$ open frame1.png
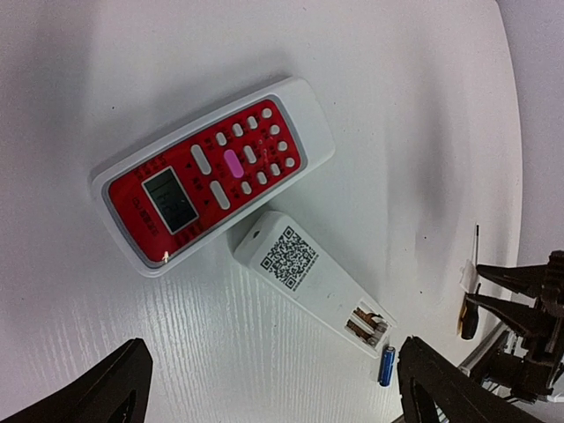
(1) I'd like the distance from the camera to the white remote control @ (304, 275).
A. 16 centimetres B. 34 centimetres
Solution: A. 16 centimetres
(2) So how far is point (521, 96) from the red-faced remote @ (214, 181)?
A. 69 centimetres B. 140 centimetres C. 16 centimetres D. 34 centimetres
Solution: A. 69 centimetres
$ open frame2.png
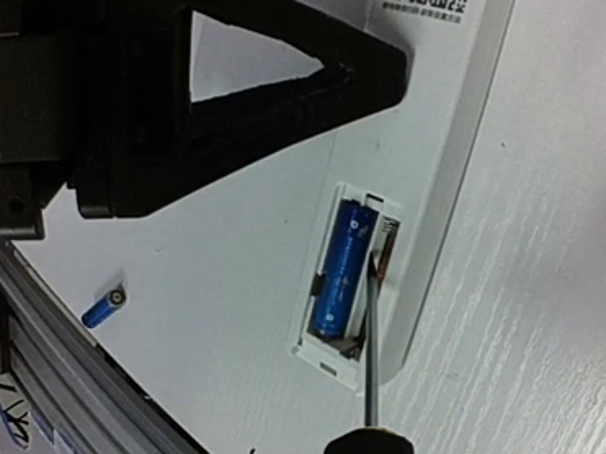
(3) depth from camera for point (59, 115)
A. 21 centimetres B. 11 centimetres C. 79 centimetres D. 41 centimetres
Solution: B. 11 centimetres
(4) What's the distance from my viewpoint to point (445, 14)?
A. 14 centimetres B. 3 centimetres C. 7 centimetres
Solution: A. 14 centimetres
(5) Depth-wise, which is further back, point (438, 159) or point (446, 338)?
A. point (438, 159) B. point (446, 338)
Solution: B. point (446, 338)
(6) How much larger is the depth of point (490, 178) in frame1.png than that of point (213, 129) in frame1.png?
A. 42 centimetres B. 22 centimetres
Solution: B. 22 centimetres
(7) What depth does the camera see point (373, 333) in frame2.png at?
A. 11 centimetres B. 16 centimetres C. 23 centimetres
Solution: B. 16 centimetres
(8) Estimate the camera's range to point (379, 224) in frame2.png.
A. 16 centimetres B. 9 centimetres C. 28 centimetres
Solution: A. 16 centimetres
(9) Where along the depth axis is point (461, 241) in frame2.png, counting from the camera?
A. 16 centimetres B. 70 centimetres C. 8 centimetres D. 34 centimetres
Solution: A. 16 centimetres
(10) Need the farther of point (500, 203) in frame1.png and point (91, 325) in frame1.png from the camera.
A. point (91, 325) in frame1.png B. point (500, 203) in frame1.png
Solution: B. point (500, 203) in frame1.png
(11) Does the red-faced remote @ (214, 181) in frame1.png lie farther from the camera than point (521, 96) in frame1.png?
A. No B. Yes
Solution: A. No
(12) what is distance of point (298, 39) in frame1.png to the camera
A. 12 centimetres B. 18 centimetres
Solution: B. 18 centimetres
